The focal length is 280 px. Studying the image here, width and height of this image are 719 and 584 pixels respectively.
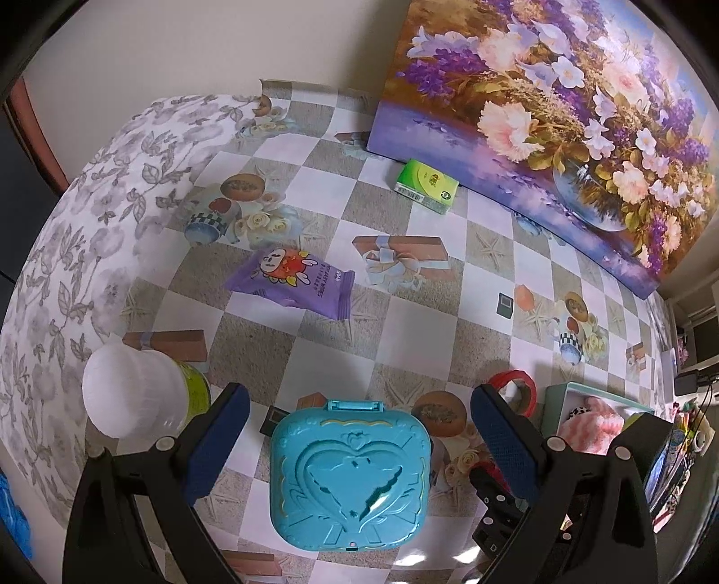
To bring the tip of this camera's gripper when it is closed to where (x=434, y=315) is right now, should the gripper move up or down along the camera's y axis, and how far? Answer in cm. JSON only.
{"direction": "up", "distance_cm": 2.8}

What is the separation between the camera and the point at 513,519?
0.122 m

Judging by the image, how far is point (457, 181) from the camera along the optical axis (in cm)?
28.3

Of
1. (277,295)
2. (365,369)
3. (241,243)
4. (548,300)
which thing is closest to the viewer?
(277,295)

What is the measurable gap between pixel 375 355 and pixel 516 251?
0.217m

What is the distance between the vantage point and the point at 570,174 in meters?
0.244

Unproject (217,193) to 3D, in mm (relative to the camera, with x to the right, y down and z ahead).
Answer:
(-157, -128, 259)

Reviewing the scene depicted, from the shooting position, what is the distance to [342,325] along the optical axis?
23.2cm

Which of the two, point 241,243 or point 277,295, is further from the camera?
point 241,243

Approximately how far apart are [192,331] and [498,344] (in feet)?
0.940

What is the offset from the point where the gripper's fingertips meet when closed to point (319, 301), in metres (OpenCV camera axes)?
(-0.028, -0.040, 0.069)

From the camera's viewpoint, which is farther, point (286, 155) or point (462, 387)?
point (286, 155)

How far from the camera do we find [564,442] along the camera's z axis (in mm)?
63

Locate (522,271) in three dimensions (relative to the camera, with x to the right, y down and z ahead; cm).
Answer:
(19.4, -4.4, 28.3)

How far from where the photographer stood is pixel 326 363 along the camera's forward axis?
0.219 metres

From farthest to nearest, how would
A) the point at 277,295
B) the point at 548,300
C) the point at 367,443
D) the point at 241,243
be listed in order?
the point at 548,300, the point at 241,243, the point at 277,295, the point at 367,443

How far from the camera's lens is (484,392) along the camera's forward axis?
0.100 metres

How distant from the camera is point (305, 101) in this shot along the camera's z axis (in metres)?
0.303

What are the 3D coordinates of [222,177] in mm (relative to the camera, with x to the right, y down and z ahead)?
(-158, -153, 267)

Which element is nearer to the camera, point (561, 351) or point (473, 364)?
point (473, 364)

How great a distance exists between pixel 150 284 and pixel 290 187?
17.9cm

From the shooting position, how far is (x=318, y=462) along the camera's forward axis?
115 mm

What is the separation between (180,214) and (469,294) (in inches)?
12.58

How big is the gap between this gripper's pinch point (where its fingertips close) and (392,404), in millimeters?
101

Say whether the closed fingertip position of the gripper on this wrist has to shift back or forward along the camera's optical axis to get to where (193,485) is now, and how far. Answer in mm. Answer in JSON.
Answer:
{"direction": "back", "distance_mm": 72}

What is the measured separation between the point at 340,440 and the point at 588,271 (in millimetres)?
427

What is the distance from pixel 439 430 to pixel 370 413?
0.379 ft
